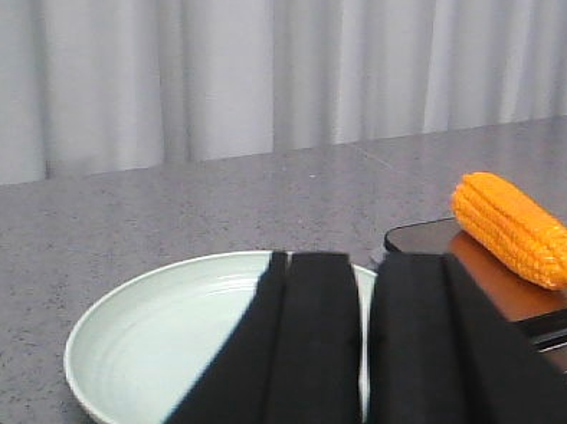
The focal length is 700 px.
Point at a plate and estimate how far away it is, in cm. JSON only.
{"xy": [138, 349], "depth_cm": 41.5}
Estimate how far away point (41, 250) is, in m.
0.549
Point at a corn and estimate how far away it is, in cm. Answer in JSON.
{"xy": [518, 232], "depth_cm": 45.0}
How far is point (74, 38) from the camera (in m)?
0.683
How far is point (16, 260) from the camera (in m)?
0.529
